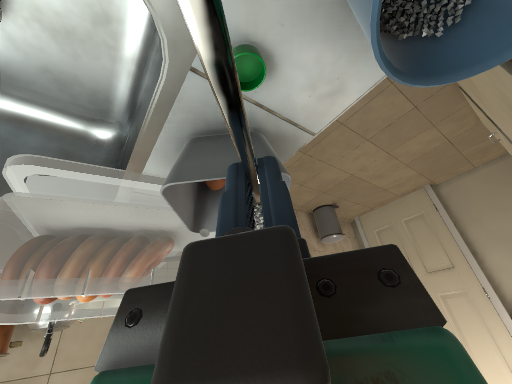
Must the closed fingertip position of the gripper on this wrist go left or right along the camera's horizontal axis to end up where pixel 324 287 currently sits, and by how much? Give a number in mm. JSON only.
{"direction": "right", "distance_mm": 17}

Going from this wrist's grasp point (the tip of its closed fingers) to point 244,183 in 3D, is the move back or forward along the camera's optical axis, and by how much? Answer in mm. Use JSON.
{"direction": "back", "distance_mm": 21}

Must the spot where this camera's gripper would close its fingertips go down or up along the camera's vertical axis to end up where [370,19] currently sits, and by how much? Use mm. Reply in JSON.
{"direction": "up", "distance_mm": 65}

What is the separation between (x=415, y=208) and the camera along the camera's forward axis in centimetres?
241.2

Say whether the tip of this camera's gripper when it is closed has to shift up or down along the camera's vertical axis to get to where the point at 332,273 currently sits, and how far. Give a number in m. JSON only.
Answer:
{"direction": "down", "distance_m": 0.031}

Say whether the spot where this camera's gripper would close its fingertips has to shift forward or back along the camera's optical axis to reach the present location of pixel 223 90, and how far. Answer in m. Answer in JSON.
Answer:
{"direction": "back", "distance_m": 0.046}

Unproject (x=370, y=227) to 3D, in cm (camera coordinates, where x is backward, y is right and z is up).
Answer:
(-275.8, 140.3, -43.5)

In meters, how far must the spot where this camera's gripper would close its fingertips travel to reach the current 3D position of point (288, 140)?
0.139

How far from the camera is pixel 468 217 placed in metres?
2.132

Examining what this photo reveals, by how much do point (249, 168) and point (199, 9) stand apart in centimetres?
6.3

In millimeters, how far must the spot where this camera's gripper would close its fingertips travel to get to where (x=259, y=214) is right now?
47

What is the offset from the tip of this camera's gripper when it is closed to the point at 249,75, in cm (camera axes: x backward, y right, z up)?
(-5.3, -0.4, 8.2)

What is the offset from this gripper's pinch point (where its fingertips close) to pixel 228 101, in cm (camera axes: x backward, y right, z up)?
(4.3, -0.9, 2.3)

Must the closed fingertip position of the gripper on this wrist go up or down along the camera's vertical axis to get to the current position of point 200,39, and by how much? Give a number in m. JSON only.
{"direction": "up", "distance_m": 0.036}

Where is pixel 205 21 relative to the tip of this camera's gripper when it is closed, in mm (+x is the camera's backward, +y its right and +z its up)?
(62, -14, 39)

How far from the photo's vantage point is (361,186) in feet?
7.306

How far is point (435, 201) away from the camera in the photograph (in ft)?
7.444

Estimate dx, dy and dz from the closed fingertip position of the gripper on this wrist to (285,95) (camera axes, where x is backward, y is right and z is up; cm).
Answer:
(-7.4, 2.7, 7.5)
